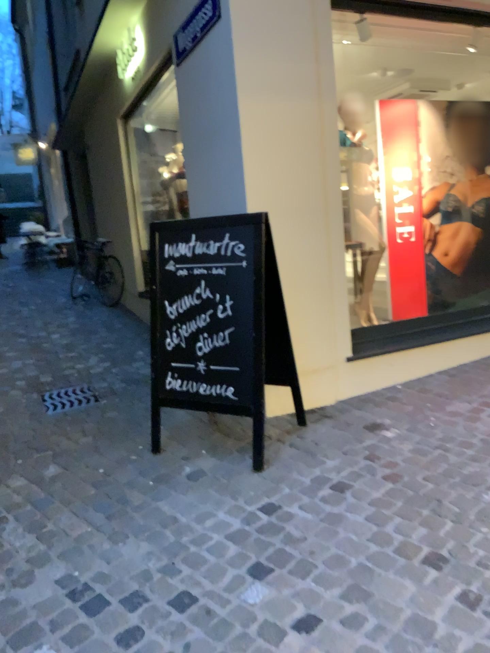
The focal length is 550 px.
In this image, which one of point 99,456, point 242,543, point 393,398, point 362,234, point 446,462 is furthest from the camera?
point 362,234

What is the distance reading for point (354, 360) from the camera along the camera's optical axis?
356cm

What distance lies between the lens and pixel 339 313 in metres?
3.45

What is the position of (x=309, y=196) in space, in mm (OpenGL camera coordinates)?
(386, 732, -3254)

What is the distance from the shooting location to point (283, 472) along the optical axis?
2.59 meters

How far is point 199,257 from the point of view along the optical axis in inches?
109

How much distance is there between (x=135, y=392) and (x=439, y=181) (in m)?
3.06

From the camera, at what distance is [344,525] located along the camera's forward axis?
211 centimetres

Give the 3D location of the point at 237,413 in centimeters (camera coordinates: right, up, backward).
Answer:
(-3, -46, -270)

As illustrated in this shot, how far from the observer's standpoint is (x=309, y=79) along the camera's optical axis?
125 inches

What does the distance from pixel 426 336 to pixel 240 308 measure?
5.84 ft

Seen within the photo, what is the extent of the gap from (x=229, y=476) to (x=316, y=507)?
495 mm

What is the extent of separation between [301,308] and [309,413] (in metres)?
0.64

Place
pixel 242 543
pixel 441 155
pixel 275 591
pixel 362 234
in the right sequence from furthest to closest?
pixel 441 155
pixel 362 234
pixel 242 543
pixel 275 591

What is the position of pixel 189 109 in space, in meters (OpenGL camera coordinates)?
(-0.39, 1.47, -3.83)

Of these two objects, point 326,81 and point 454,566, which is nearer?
point 454,566

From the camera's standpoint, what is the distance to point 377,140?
438 cm

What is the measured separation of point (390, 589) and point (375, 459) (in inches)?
36.7

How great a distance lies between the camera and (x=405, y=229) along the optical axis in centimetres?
456

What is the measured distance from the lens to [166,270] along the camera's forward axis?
288cm

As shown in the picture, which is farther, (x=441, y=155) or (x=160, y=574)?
(x=441, y=155)

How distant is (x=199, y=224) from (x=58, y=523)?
5.01 feet

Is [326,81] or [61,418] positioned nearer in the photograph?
[326,81]
